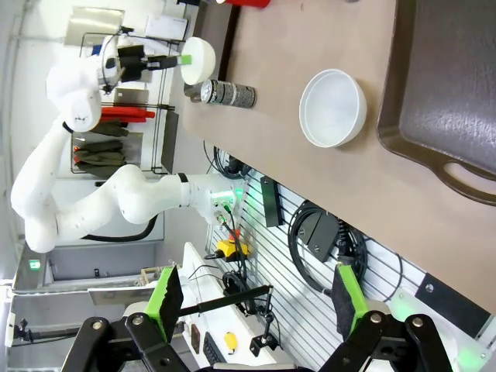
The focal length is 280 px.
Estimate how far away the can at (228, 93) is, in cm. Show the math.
True span ≈ 5.0 cm
Opposite edges: (227, 105), (230, 82)
Apparent span = √((230 − 227)² + (105 − 82)²) = 23 px
Depth = focal length × true span ÷ apparent span = 280 × 5.0 ÷ 23 = 60.9 cm
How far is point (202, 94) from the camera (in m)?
0.582
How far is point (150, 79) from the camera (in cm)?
359.1
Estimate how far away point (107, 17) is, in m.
2.879
